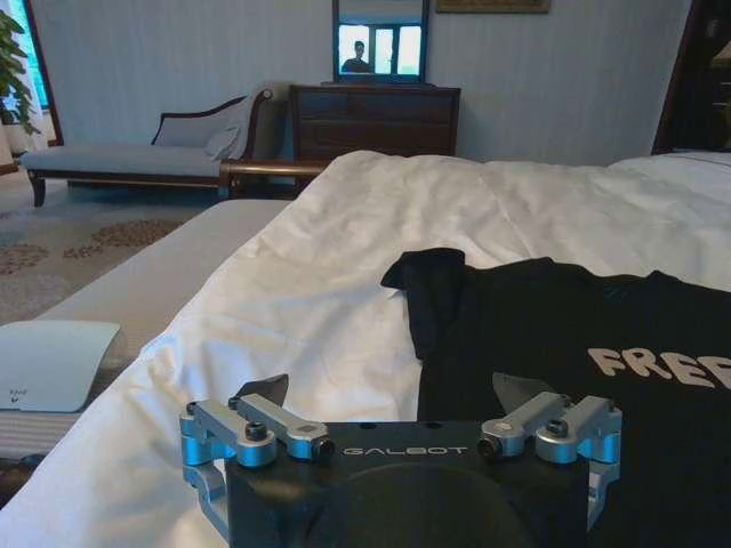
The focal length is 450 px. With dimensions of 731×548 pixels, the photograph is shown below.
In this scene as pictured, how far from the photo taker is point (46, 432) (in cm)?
58.6

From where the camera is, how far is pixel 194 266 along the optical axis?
43.94 inches

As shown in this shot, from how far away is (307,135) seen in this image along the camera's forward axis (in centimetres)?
315.8

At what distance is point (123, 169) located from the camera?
3114mm

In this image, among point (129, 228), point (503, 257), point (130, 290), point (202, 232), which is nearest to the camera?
point (503, 257)

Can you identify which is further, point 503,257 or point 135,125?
point 135,125

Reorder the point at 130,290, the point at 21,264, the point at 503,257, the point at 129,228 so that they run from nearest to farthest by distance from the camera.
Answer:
the point at 503,257 < the point at 130,290 < the point at 21,264 < the point at 129,228

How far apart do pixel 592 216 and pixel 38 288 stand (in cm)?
229.5

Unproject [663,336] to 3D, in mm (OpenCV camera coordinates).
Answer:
(336, 64, 507)

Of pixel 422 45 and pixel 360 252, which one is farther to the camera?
pixel 422 45

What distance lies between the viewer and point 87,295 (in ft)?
3.152

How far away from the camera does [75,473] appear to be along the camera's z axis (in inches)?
11.61

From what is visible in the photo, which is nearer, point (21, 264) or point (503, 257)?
point (503, 257)

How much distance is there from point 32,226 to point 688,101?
14.622ft

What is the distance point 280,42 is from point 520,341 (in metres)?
3.513

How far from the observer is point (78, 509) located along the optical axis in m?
0.272

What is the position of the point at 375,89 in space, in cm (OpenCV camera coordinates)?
(5.2, -127.4, 300.7)

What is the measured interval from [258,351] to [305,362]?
4.7 centimetres

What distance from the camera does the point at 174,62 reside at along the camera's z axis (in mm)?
3476

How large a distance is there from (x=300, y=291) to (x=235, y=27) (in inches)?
137.63

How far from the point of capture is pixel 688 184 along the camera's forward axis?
1271 mm

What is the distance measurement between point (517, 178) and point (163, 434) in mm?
1226

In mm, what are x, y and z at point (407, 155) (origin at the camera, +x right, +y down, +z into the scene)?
(278, -865, 3140)
